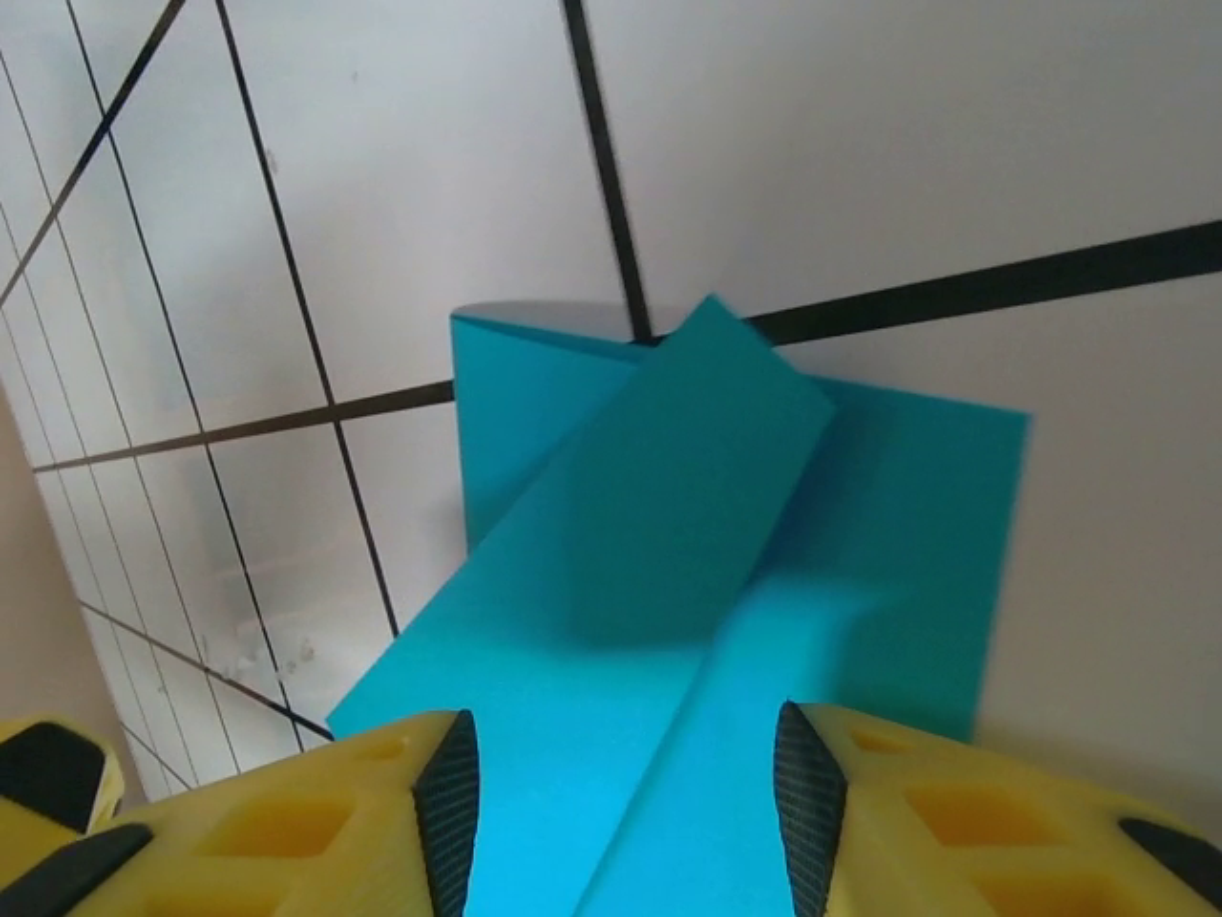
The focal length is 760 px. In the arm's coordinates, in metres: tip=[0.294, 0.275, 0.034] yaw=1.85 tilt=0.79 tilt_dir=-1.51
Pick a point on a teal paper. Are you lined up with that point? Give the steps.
Teal paper: pixel (569, 631)
Where the gripper would land if lowered vertically: (731, 673)
Gap right in the picture ≈ -0.013 m
Gap up in the picture ≈ 0.009 m
Picture right, in the arm's axes = (cos(yaw), sin(yaw)) = (cos(1.85), sin(1.85)) = (-0.276, 0.961)
Picture up, in the arm's axes = (-sin(yaw), cos(yaw)) = (-0.961, -0.276)
Move = gap right · picture right + gap up · picture up = -0.013 · (-0.276, 0.961) + 0.009 · (-0.961, -0.276) = (-0.005, -0.015) m
New position = tip + move = (0.294, 0.275) + (-0.005, -0.015) = (0.289, 0.260) m
Distance to move = √((-0.005)² + (-0.015)²) = 0.016 m
Lined up (within 0.02 m)? 0.016 < 0.02, so yes
